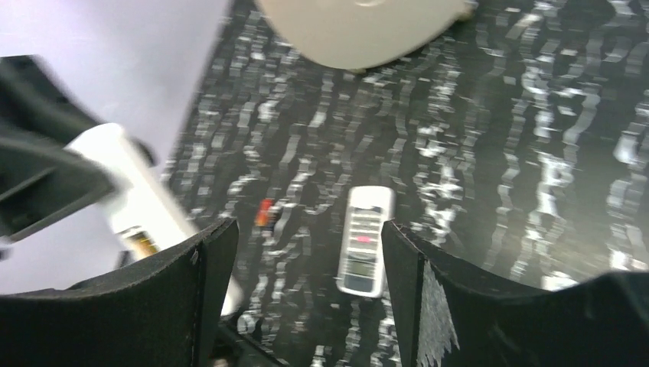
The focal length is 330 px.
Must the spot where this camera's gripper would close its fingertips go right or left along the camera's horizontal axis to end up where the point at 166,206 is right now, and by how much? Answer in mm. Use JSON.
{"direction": "left", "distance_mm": 80}

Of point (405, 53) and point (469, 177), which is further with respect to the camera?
point (405, 53)

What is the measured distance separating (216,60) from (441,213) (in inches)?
24.07

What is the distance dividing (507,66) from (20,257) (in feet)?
2.717

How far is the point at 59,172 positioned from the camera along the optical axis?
0.170 metres

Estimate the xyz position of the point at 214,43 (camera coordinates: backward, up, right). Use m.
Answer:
(-0.765, 0.333, -0.256)

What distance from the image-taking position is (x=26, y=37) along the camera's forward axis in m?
0.536

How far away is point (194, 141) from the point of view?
0.701 metres

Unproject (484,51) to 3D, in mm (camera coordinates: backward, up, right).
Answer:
(-401, 165, 194)

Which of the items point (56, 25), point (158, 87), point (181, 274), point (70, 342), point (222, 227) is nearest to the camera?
point (70, 342)

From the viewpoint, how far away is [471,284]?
0.233ft

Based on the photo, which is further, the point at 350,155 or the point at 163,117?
the point at 163,117

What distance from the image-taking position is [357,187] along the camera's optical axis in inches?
16.98

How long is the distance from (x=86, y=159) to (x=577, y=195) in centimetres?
39.0

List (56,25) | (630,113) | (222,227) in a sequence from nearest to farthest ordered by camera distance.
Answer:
(222,227), (630,113), (56,25)

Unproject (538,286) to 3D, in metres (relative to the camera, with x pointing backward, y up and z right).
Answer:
(-0.310, -0.094, 0.201)

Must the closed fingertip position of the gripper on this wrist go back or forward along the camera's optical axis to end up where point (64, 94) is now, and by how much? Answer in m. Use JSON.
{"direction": "forward", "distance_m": 0.063}

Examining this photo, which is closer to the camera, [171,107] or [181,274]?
[181,274]

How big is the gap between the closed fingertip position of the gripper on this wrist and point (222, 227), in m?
0.037

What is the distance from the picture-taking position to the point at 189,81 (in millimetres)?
758

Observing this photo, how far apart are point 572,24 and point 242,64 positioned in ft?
1.802

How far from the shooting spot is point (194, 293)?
0.100 meters

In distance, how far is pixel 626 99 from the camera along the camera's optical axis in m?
0.311

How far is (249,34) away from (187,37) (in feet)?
0.512

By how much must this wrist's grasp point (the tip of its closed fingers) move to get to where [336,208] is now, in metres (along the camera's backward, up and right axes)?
(-0.309, -0.012, 0.023)

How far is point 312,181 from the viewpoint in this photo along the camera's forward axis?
19.46 inches

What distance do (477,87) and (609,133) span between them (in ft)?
0.453
